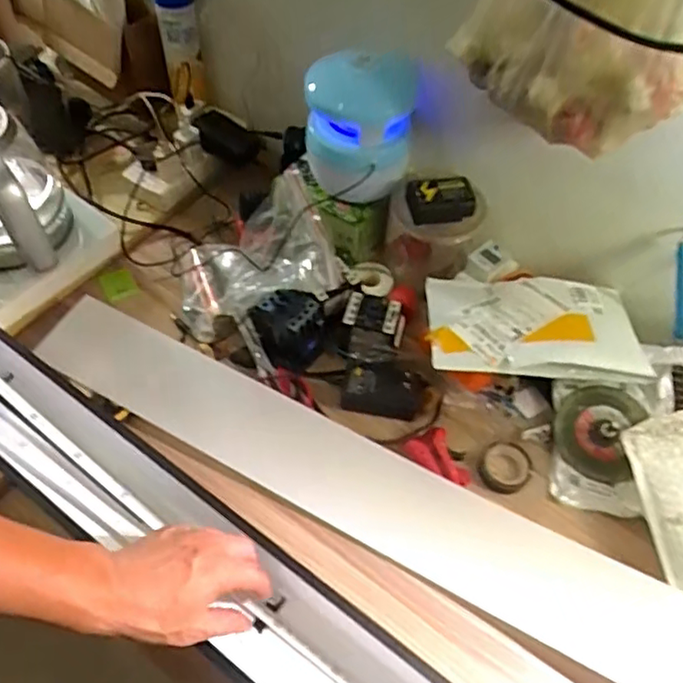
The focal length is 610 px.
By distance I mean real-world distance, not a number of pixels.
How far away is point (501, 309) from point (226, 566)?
1.316 ft

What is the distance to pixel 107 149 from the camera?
2.896ft

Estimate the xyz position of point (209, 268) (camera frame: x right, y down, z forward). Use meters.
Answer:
(-0.166, -0.092, 0.768)

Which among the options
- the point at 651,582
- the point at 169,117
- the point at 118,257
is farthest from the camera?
the point at 169,117

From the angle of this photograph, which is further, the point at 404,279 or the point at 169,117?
the point at 169,117

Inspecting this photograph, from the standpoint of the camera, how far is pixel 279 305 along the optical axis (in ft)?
2.223

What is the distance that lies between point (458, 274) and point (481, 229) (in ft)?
0.200

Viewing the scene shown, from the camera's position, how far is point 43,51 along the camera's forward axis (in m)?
1.017

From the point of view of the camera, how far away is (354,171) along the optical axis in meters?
0.718

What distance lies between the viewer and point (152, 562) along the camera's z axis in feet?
1.482

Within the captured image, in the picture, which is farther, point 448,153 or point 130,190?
point 130,190

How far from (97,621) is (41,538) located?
6.9 centimetres

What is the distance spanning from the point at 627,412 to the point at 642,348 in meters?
0.071

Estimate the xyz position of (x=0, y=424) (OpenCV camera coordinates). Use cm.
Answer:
(-34.1, 8.3, 61.2)

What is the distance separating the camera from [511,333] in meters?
0.666

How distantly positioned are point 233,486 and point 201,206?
1.333ft

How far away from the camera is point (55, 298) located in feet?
2.469

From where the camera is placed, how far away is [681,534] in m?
0.561

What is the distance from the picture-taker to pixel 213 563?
0.471m

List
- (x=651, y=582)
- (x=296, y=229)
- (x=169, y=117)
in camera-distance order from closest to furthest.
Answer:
1. (x=651, y=582)
2. (x=296, y=229)
3. (x=169, y=117)

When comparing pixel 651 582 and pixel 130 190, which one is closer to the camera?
pixel 651 582

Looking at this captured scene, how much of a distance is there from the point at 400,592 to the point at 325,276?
1.145ft

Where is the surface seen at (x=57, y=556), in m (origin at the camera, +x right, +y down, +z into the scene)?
(-0.191, 0.145, 0.413)
